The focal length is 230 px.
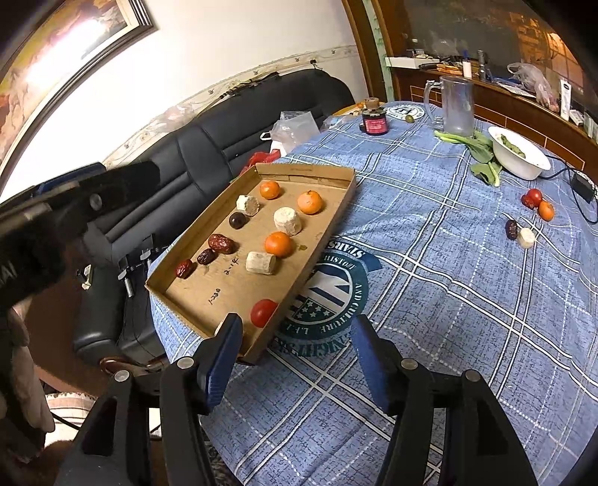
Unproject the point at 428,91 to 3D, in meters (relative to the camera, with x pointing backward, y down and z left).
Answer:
(-0.336, -0.362, -0.289)

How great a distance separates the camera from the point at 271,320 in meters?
0.212

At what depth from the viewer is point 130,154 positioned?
0.993m

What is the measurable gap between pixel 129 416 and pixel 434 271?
0.279m

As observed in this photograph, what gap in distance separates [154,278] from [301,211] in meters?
0.243

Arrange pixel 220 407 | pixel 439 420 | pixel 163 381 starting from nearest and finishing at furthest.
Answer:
pixel 163 381 → pixel 439 420 → pixel 220 407

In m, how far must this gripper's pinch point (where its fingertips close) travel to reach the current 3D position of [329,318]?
0.112

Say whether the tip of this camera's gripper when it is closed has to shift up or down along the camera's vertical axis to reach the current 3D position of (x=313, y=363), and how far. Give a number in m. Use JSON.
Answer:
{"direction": "down", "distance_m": 0.066}

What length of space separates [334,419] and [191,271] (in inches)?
10.94

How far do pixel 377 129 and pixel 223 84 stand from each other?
1100mm

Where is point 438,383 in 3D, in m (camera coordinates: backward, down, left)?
(-0.065, 0.047, -0.054)

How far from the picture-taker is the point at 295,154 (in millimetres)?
457

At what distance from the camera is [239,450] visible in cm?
15.6

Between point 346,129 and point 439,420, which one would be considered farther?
point 346,129

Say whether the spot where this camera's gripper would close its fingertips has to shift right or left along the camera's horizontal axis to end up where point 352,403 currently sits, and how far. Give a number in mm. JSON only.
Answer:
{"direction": "right", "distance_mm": 49}

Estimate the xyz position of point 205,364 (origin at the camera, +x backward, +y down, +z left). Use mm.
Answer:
(-75, 40, 34)

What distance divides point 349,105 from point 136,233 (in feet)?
4.712

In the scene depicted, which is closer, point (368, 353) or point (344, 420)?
point (368, 353)

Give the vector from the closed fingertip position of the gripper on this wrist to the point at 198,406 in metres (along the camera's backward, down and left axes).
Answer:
(0.068, 0.014, 0.034)

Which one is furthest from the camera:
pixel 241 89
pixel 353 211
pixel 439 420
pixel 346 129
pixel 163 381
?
pixel 241 89

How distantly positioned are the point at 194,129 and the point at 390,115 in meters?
0.946

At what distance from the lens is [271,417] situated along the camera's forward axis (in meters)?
0.177

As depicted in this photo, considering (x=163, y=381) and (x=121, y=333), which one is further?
(x=121, y=333)

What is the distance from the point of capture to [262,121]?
105.4 centimetres

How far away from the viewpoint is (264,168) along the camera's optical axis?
0.414 metres

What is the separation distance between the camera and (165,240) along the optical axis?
3.470 feet

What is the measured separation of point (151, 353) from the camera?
2.743 ft
